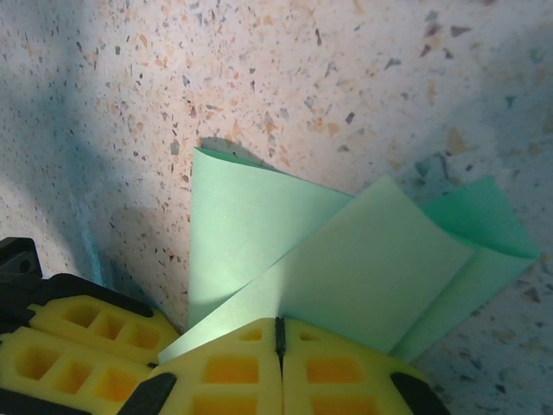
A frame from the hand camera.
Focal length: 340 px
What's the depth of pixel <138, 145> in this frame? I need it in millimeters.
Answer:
115 mm.
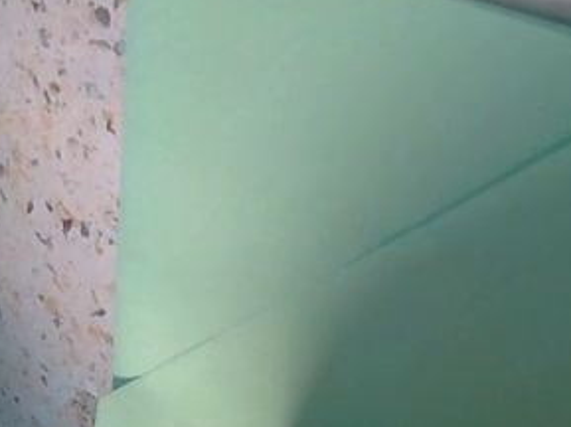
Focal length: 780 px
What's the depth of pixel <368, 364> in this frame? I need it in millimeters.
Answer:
79 mm.
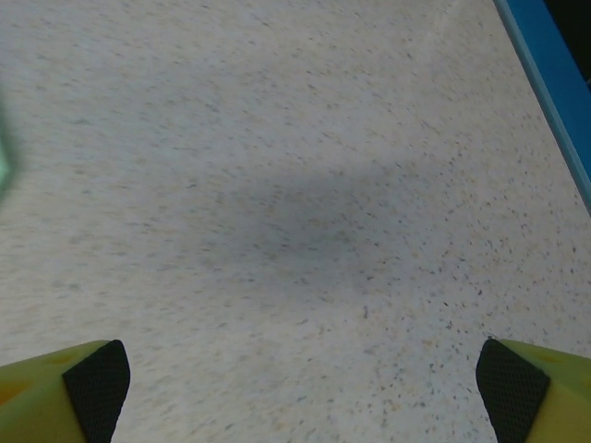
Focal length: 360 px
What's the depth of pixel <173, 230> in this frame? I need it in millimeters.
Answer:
252 mm.
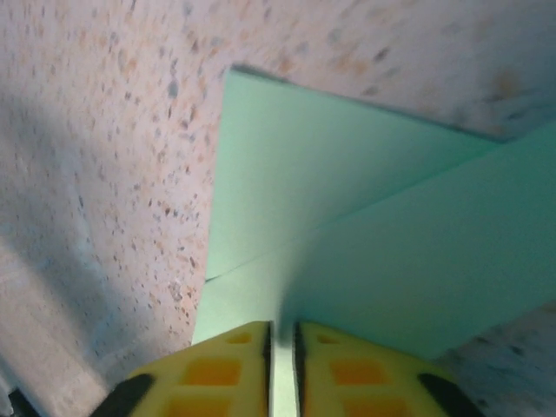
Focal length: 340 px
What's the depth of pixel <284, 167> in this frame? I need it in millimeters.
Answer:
78 mm.
